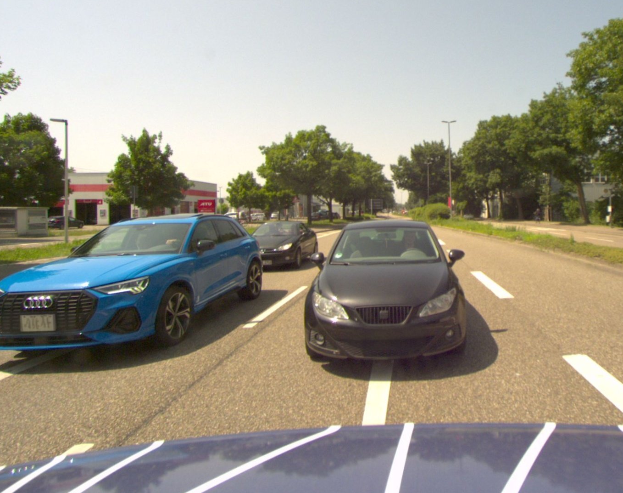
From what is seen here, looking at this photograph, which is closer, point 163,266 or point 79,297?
point 79,297

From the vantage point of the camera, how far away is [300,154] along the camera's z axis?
158 feet

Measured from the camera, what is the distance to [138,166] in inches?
1500

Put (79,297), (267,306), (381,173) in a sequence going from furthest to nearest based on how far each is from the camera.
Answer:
(381,173) > (267,306) > (79,297)

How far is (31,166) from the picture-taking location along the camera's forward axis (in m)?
36.4

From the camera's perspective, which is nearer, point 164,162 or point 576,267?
point 576,267

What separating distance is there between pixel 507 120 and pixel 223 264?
59.6 m

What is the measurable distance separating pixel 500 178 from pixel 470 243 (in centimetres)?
4106

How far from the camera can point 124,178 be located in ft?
126

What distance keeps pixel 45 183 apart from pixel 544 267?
1477 inches

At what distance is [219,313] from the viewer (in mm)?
7991

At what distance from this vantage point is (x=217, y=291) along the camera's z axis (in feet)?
22.4

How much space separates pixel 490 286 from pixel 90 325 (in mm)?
6825

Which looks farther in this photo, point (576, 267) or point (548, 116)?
point (548, 116)

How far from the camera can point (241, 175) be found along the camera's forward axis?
6103 centimetres

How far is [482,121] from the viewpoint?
59.3 metres

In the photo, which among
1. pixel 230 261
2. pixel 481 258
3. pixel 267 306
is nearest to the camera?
pixel 230 261

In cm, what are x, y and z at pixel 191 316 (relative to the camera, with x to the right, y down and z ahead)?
(-145, 90, 609)

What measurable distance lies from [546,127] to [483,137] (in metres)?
21.5

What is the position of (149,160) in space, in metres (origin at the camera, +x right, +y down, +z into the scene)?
(-12.70, -7.28, 38.36)

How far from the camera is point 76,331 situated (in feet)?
16.0

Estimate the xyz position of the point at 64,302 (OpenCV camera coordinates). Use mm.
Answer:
(-2714, 608, 5737)

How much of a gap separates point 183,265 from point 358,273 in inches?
97.2
